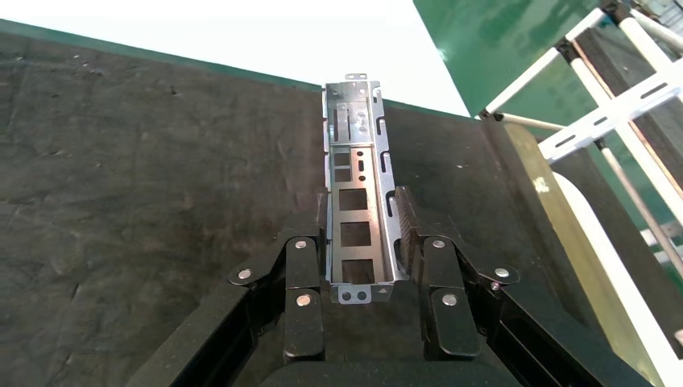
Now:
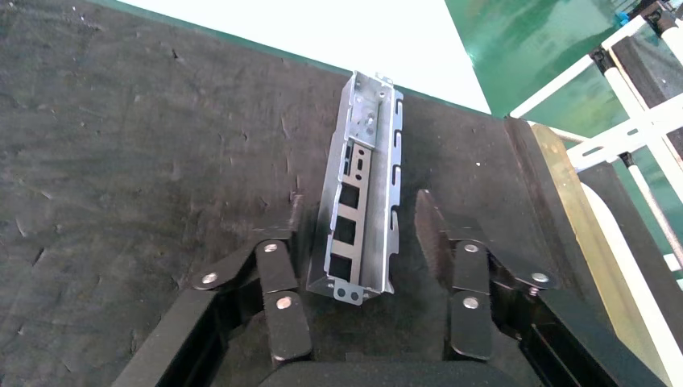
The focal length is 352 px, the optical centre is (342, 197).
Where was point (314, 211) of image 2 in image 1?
hidden
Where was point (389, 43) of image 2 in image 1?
[366, 52]
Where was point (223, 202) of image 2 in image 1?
[232, 225]
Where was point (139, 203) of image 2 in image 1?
[158, 234]
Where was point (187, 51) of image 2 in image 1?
[183, 86]
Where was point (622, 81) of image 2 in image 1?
[587, 70]
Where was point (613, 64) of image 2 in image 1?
[577, 55]
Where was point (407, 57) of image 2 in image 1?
[384, 65]
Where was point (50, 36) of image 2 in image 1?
[59, 85]
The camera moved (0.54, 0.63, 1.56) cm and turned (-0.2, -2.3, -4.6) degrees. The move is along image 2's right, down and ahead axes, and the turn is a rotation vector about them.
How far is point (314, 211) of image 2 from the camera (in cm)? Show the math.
Same point in image 1: hidden, so can't triangulate
Depth by eye ≈ 17.0 cm
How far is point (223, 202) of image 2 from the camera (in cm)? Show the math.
Same point in image 1: (232, 225)
Lens distortion: small
Corrected for the turn = (232, 225) rotated by (0.2, 2.3, 4.6) degrees = (246, 215)
Shift in x = 246 - 223 = 23 px
Pixels from centre = 246 - 342 = -96 px
Depth = (focal length × move right - pixels from centre × move ahead) / shift = (352 × 0.54 - (-96) × 1.56) / 23 = (190.08 - (-149.76)) / 23 = 339.84 / 23 = 14.8 cm
